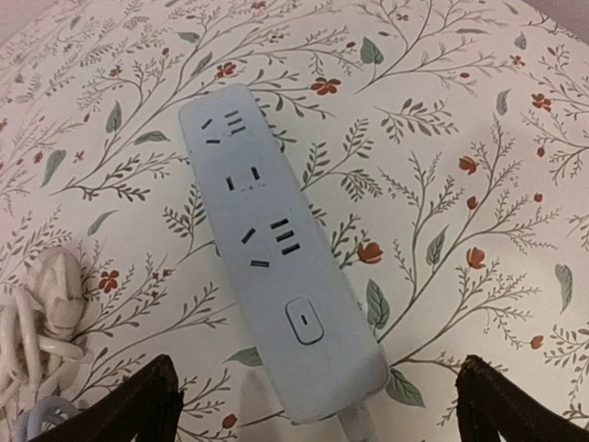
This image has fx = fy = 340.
Distance, please: fingertips to the white power strip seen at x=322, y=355. Answer in centimetres. Number only.
Answer:
2.9
